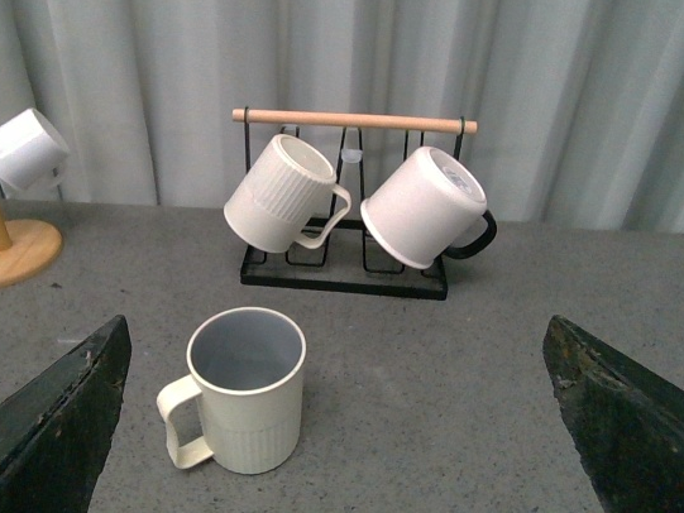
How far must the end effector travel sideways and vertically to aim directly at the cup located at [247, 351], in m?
left 0.04, then down 0.23
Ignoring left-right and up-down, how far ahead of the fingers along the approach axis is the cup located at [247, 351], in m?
0.22
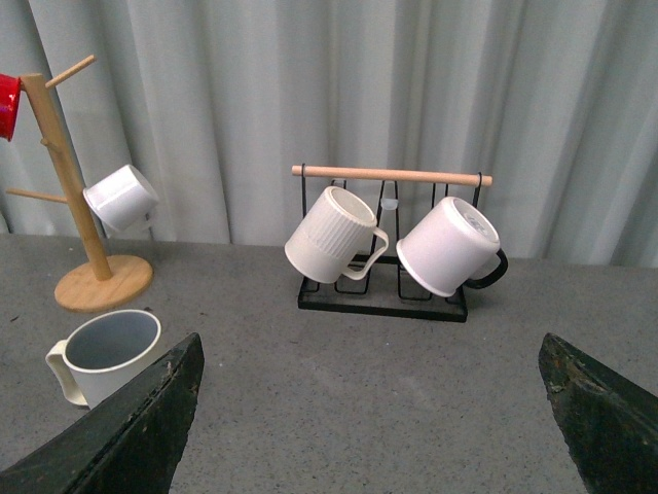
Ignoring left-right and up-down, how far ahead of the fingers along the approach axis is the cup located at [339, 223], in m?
0.35
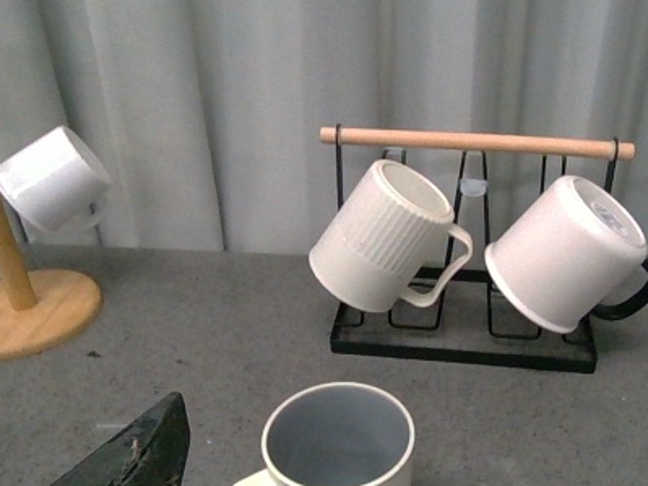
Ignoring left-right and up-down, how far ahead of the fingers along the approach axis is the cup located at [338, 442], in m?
0.22
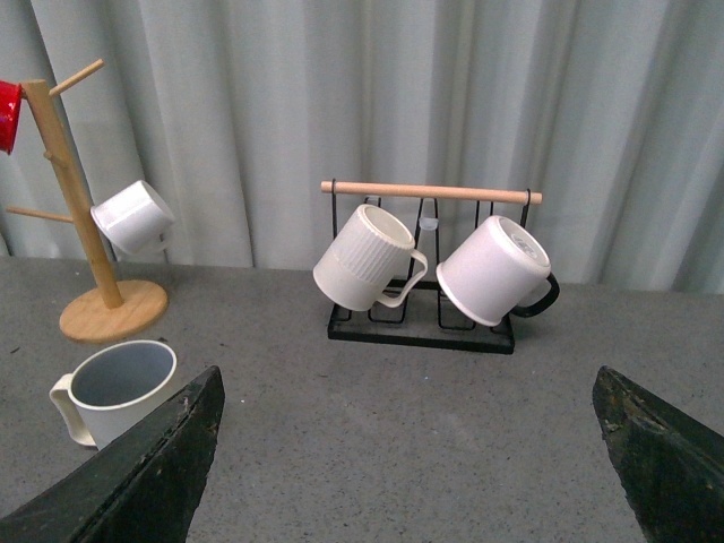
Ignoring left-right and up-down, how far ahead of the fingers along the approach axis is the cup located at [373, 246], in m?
0.35
